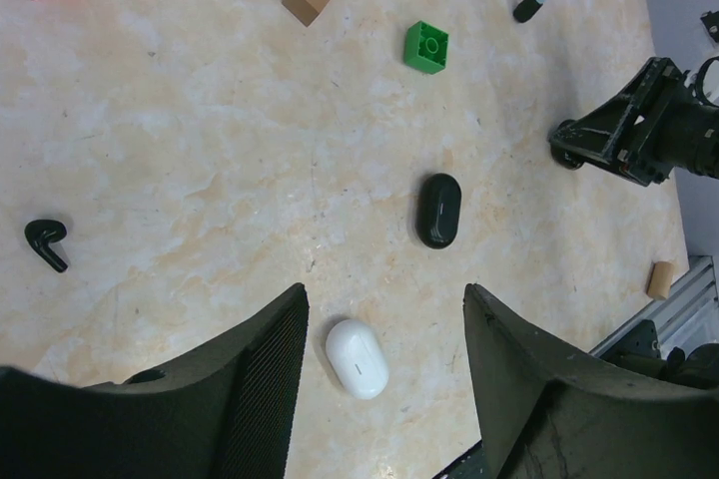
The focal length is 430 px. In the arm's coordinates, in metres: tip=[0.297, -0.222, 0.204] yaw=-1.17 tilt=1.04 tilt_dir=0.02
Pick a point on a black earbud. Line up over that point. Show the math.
Black earbud: pixel (45, 232)
Going straight down, the gripper lands at: (247, 280)
Gap right in the image ≈ -0.115 m
Gap up in the image ≈ 0.028 m
Image right, in the arm's axes = (cos(yaw), sin(yaw)) = (cos(-1.17), sin(-1.17)) = (0.390, -0.921)
Image up, in the arm's axes = (-sin(yaw), cos(yaw)) = (0.921, 0.390)
Move = gap right × image right + gap up × image up = -0.115 × (0.390, -0.921) + 0.028 × (0.921, 0.390) = (-0.019, 0.117) m
Target = tip + move = (0.297, -0.222) + (-0.019, 0.117) = (0.278, -0.105) m
Distance to move = √((-0.019)² + 0.117²) = 0.119 m
Lined up already (within 0.02 m)? 0.119 ≥ 0.02, so no
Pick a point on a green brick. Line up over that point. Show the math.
Green brick: pixel (427, 40)
Going straight down, the gripper lands at: (247, 280)
Gap right in the image ≈ 0.139 m
Gap up in the image ≈ 0.203 m
Image right, in the arm's axes = (cos(yaw), sin(yaw)) = (cos(-1.17), sin(-1.17)) = (0.390, -0.921)
Image up, in the arm's axes = (-sin(yaw), cos(yaw)) = (0.921, 0.390)
Move = gap right × image right + gap up × image up = 0.139 × (0.390, -0.921) + 0.203 × (0.921, 0.390) = (0.241, -0.049) m
Target = tip + move = (0.297, -0.222) + (0.241, -0.049) = (0.538, -0.271) m
Distance to move = √(0.241² + (-0.049)²) = 0.246 m
Lined up already (within 0.02 m)? 0.246 ≥ 0.02, so no
